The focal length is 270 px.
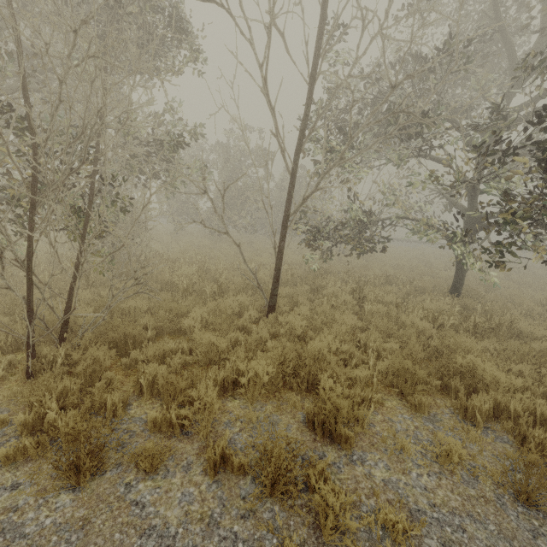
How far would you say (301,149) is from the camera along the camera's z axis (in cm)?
601

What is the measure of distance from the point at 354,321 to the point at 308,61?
226 inches

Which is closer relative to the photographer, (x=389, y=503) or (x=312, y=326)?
(x=389, y=503)

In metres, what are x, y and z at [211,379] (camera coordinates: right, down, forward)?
(-0.92, 1.56, 4.05)

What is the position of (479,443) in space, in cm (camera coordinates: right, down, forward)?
(281, 231, 372)

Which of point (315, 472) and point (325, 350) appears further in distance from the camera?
point (325, 350)

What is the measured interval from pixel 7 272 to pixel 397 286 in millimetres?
12742

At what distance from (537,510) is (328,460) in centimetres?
228

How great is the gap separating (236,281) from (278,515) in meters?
7.18

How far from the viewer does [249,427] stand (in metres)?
3.60

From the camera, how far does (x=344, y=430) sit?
3.34 metres

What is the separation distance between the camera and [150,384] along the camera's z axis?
4074 mm

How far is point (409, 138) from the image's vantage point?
7.22 m

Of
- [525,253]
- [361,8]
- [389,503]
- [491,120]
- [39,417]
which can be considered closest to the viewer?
[389,503]

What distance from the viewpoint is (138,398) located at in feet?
13.1

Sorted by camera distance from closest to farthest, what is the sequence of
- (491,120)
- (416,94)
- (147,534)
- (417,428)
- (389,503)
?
(147,534), (389,503), (417,428), (491,120), (416,94)

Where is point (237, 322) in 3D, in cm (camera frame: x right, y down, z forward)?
(-82, 112, 621)

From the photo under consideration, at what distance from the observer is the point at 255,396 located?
4105 mm

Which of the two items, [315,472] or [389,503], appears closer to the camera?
[315,472]

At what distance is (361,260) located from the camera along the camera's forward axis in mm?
14922

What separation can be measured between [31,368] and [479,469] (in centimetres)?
638

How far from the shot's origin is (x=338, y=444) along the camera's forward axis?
3475 mm
